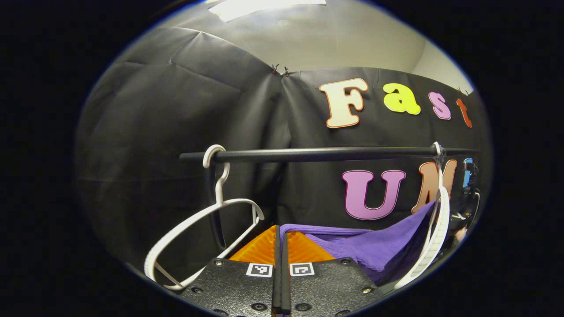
whats closer to the camera the spot at [207, 163] or the spot at [290, 86]
the spot at [207, 163]
Range to the spot at [393, 135], in metres? No need to be exact.
0.49 m
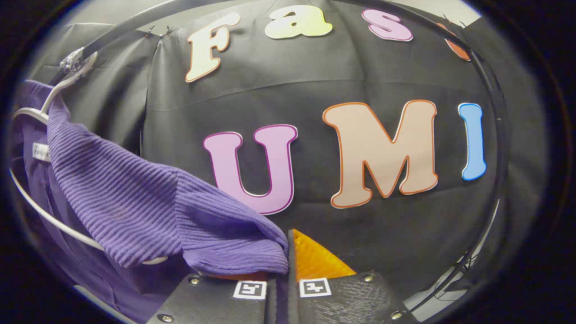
Range to the spot at [360, 246], in metres? No need to be exact.
0.44 m
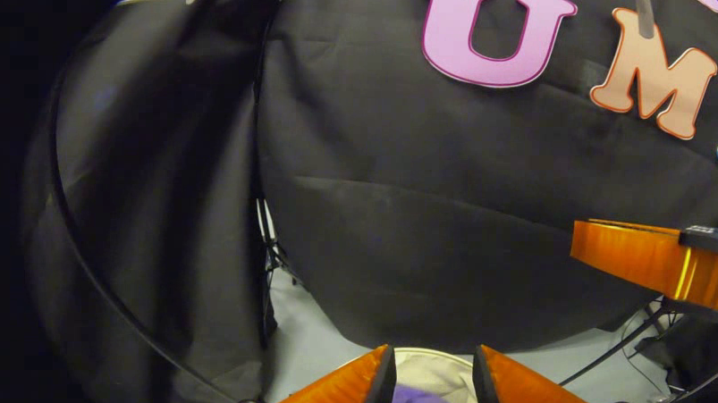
Range to the spot at [247, 76], in metres? No need to be exact.
0.58 m
